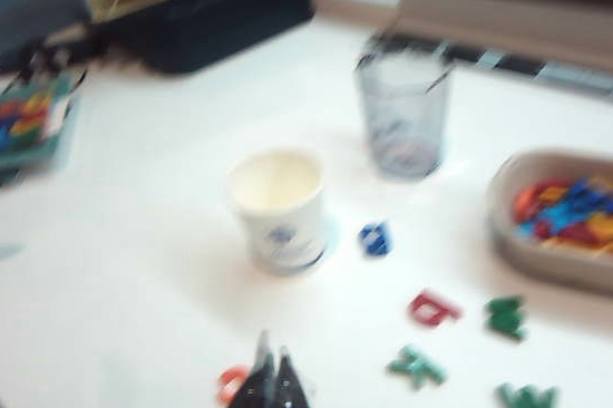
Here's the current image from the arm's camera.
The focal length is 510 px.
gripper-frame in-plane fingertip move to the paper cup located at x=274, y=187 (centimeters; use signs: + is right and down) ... [-3.4, 14.3]
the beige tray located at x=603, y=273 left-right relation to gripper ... right
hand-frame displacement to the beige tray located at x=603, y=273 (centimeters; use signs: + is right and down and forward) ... [18.5, 14.7, 18.4]
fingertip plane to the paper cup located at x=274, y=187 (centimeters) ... 27.2
